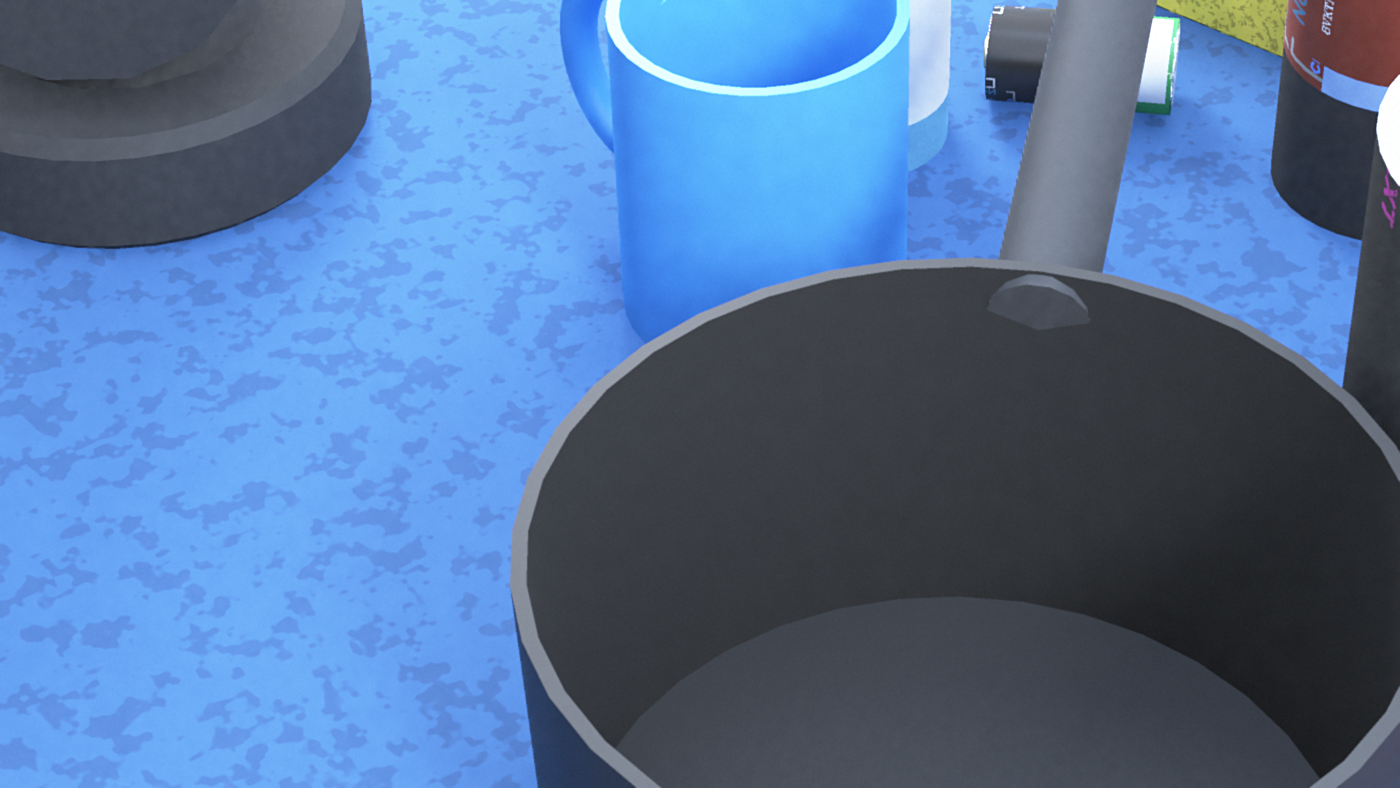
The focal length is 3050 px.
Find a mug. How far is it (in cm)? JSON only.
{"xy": [745, 153], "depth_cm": 70.2}
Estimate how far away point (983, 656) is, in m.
0.666
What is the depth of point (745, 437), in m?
0.637
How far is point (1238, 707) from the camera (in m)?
0.652
